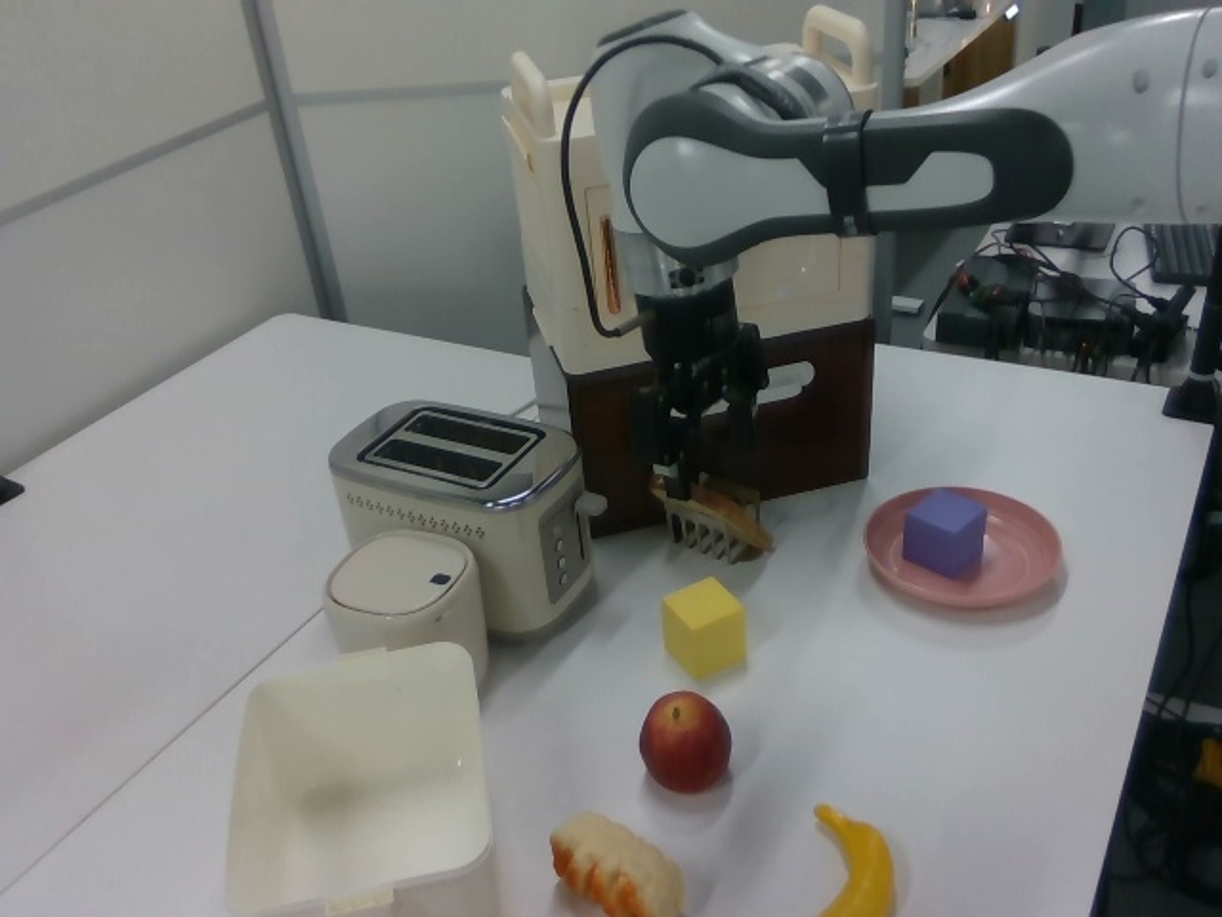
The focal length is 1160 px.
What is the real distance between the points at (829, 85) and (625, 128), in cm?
13.5
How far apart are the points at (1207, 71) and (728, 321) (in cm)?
36.3
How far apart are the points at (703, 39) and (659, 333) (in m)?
0.207
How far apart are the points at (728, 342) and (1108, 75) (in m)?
0.335
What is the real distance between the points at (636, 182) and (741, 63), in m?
0.122
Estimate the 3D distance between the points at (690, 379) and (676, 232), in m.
0.203
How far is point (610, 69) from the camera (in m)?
0.764
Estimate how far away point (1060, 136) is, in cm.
59.0
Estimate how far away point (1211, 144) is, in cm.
57.1
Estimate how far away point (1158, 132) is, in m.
0.582
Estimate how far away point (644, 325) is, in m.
0.863
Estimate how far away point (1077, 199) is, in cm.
61.0
